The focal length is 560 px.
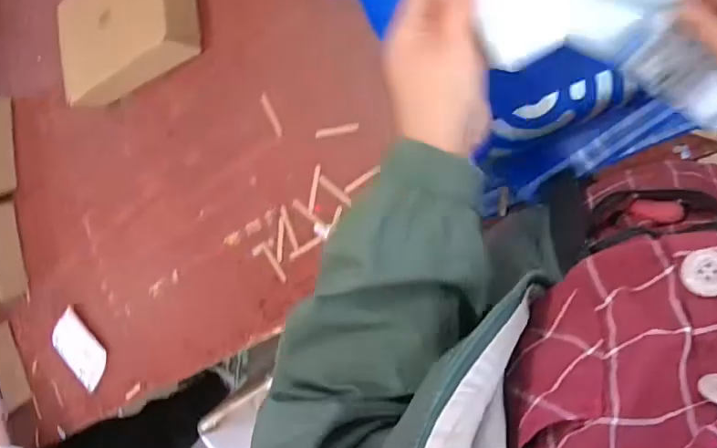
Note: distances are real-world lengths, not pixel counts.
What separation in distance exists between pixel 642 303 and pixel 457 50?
0.628 ft

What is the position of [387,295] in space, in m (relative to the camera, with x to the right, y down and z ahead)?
(0.017, 0.042, 0.333)

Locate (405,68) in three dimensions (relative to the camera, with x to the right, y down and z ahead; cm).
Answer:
(2.6, -9.7, 34.3)

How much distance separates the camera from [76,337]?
800 millimetres

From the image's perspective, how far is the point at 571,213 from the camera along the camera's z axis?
397mm

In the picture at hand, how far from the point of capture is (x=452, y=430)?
0.19 metres

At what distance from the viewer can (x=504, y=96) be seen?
42.8cm

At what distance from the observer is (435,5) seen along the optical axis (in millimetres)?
337

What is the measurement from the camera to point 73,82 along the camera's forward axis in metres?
0.66

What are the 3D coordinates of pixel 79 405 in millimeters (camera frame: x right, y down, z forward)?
(-520, 288, 874)

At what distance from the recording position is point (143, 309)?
0.75 meters

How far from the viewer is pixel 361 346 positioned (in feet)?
1.08

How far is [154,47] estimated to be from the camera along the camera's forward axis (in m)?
0.58
